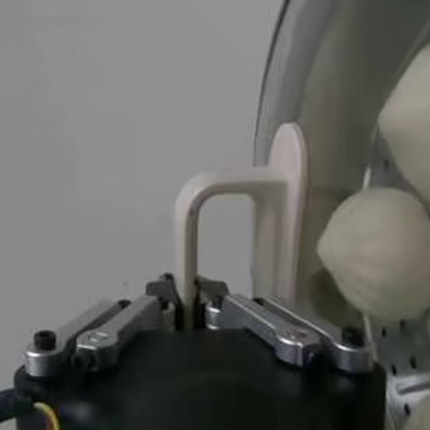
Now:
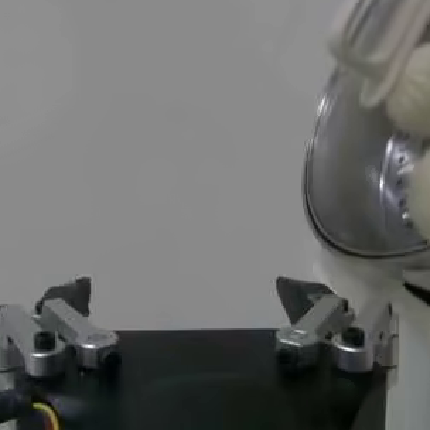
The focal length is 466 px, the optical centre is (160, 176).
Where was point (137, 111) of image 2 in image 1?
[85, 295]
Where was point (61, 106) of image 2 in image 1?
[4, 324]
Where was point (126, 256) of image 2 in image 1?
out of view
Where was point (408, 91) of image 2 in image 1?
[353, 281]
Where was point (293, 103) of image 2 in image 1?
[247, 217]
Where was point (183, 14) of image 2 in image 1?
[86, 178]
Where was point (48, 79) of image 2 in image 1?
out of view
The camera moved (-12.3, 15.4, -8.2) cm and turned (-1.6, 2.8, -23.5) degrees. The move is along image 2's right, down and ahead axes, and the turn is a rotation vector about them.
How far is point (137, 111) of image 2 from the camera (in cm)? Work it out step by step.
In image 1: (85, 295)
Lens distortion: small
Corrected for the turn = (85, 295) rotated by (1.6, -2.8, 23.5) degrees = (24, 238)
Shift in y = 238 - 111 = 127 px
Pixels from centre = 238 - 176 = 62 px
Depth = (focal length · move down - pixels from centre · move ahead) / shift = (466 · 15.4 - 62 · (-8.2)) / 127 = (7176.4 - (-508.4)) / 127 = 7684.8 / 127 = 60.5 cm
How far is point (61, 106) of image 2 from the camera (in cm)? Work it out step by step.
In image 1: (4, 324)
Lens distortion: small
Corrected for the turn = (4, 324) rotated by (1.6, -2.8, 23.5) degrees = (-65, 233)
Shift in y = 233 - 106 = 127 px
Pixels from centre = 233 - 176 = 57 px
Depth = (focal length · move down - pixels from centre · move ahead) / shift = (466 · 15.4 - 57 · (-8.2)) / 127 = (7176.4 - (-467.4)) / 127 = 7643.8 / 127 = 60.2 cm
